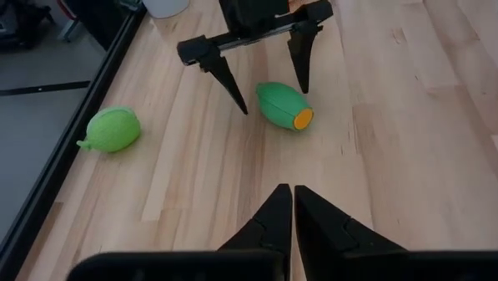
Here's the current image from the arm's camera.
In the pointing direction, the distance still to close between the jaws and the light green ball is 0.241 m.
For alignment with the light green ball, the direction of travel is left.
